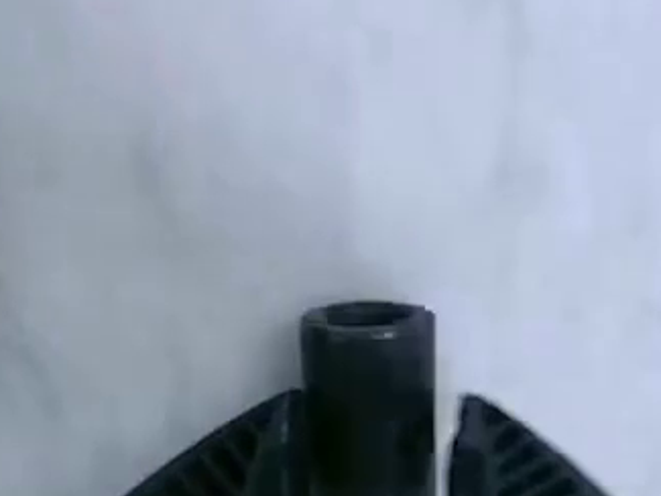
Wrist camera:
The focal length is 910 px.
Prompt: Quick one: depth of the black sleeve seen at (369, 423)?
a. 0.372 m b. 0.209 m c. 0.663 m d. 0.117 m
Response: d.

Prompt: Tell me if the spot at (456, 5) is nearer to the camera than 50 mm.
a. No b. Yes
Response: a.

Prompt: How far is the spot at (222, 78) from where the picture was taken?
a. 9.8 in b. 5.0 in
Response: b.

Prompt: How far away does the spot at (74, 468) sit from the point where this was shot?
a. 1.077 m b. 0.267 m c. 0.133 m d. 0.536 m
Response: c.

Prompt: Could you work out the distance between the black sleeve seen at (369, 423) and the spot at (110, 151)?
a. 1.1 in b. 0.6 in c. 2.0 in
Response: c.

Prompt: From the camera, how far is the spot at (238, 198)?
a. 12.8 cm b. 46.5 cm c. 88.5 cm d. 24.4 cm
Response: a.

